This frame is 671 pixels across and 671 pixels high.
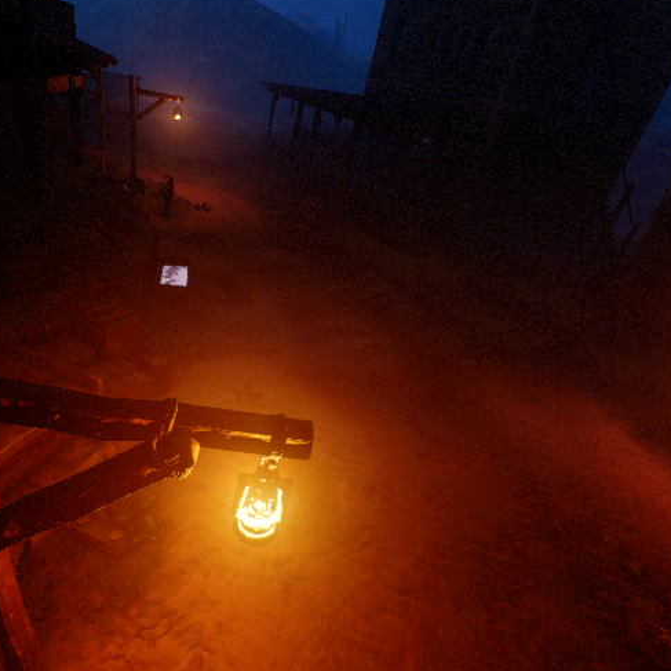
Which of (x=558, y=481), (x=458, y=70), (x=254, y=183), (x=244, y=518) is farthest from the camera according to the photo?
(x=254, y=183)

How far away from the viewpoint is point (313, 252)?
13.5 metres

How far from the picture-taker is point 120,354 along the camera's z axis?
6120 millimetres

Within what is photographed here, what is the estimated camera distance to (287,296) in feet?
34.2

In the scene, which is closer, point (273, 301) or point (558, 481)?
point (558, 481)

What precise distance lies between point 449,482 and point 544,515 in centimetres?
133

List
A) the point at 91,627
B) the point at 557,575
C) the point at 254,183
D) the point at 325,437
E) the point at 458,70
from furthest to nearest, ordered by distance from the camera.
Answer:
the point at 254,183 > the point at 458,70 > the point at 325,437 > the point at 557,575 > the point at 91,627

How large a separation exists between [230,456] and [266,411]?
109cm

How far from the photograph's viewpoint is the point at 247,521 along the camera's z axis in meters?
2.17

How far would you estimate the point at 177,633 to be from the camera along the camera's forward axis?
12.4ft

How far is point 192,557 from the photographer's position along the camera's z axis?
4.40m

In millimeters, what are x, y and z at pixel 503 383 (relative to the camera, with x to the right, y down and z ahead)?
(3394, 1000, 9163)

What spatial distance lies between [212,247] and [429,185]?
8871 mm

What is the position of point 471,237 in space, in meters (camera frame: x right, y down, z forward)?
(5.66, -4.06, 19.07)

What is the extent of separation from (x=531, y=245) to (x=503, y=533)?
14170 millimetres

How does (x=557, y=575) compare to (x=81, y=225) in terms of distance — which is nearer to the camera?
(x=557, y=575)

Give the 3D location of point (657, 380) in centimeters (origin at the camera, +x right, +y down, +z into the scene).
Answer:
(770, 112, 1103)

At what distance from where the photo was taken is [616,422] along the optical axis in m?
8.88

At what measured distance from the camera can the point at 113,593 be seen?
3.91 metres

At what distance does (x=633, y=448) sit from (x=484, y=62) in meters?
14.6

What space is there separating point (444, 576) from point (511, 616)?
0.76 meters

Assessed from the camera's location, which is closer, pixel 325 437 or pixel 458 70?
pixel 325 437

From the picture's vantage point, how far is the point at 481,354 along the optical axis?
10.1 metres
